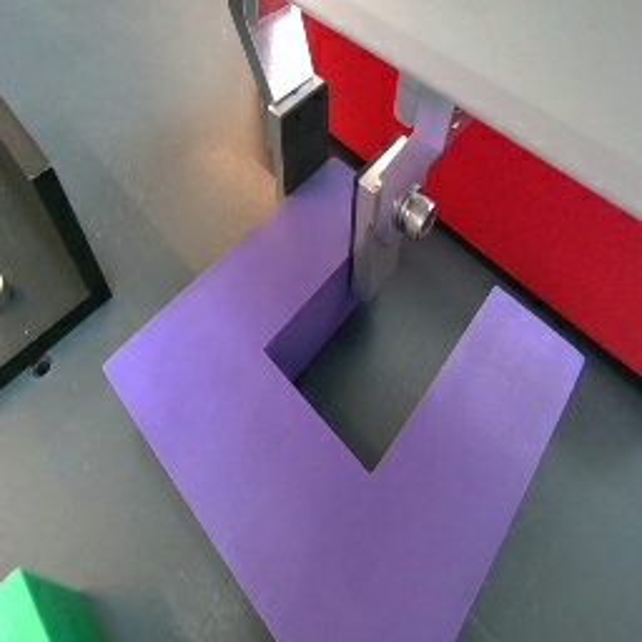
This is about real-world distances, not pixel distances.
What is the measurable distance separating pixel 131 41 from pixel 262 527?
0.242 m

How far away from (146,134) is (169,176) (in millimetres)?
30

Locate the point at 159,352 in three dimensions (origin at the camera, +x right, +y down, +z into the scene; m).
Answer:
(-0.047, 0.007, 0.119)

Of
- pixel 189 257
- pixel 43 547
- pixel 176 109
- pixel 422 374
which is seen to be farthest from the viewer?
pixel 176 109

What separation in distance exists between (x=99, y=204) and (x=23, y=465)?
92 millimetres

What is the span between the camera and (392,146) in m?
0.123

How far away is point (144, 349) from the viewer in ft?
0.390

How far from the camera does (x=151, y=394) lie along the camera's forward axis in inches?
4.42

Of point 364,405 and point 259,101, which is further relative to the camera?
point 259,101

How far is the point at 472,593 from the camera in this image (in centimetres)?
9.1

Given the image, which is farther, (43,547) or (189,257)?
(189,257)

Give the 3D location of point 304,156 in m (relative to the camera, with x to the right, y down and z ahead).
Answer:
(-0.004, -0.047, 0.149)

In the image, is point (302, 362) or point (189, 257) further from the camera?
point (189, 257)

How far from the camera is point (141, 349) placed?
0.390ft

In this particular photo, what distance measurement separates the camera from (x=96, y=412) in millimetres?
135

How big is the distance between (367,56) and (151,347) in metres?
0.124

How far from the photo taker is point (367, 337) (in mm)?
152

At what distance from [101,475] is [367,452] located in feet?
0.286

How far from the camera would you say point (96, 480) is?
0.410ft

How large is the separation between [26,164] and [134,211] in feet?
0.200

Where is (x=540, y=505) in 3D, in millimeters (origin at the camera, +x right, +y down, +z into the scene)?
(74, 45, 127)

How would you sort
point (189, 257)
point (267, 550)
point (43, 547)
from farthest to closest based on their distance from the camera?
point (189, 257), point (43, 547), point (267, 550)

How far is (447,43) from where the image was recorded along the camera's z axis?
0.220ft
